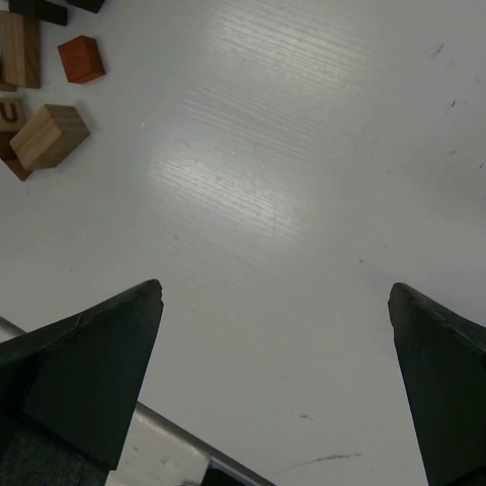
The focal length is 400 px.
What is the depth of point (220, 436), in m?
0.395
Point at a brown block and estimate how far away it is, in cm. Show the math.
Location: (56, 131)
Edge pixels: (22, 164), (76, 110)
Size in the image = sqrt((76 - 22)^2 + (164 - 110)^2) = 76 px
True size ≈ 6.8 cm
Depth = focal length * true size / size in the image = 400 * 6.8 / 76 = 35.8 cm
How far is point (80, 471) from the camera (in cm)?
9.4
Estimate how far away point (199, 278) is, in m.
0.355
